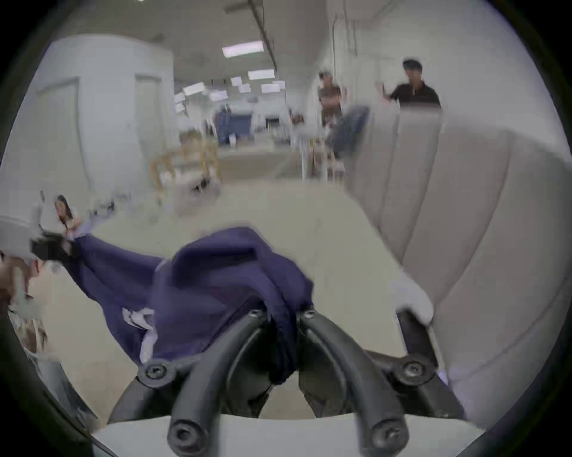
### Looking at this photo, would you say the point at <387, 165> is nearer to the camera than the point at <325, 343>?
no

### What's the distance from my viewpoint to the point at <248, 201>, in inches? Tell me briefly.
Approximately 31.2 inches.

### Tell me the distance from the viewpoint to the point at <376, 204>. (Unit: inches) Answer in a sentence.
The point at <376, 204> sits about 21.1 inches away.

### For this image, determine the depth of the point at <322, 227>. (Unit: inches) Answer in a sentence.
It's 22.8 inches away.

